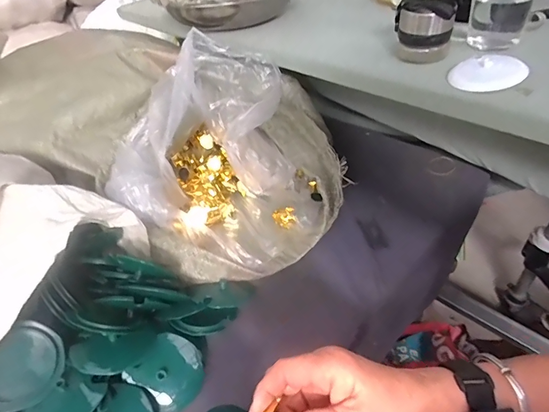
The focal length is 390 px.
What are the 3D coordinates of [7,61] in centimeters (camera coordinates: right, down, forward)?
(-49.8, -26.9, 72.5)

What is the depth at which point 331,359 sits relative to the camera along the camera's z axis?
0.923 feet

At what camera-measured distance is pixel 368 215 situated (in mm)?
551

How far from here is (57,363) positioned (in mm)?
370

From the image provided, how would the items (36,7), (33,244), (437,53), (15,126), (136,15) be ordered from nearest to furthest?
(33,244) → (437,53) → (15,126) → (136,15) → (36,7)

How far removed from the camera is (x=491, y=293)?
997 mm

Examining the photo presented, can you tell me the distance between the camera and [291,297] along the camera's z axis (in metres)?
0.47

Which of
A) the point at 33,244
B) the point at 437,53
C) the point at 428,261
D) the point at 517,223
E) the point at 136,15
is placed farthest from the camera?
the point at 517,223

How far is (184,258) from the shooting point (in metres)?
0.46

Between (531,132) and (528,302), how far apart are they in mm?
705

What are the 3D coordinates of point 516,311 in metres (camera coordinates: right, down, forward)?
(0.579, 0.253, 0.930)

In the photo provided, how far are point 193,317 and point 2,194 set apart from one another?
248 mm

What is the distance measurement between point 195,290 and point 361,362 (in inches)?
9.00

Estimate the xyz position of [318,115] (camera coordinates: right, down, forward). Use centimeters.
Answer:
(6.8, -14.2, 60.9)

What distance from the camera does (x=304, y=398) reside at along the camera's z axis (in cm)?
30.6

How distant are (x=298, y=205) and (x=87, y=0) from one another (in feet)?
7.18

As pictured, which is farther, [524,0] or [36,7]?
[36,7]

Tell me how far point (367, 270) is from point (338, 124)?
1.121 ft

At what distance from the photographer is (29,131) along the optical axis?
0.59m

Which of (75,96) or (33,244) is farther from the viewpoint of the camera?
(75,96)

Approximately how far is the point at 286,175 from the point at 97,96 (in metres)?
0.34

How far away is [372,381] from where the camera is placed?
0.907 feet

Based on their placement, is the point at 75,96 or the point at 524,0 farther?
the point at 75,96
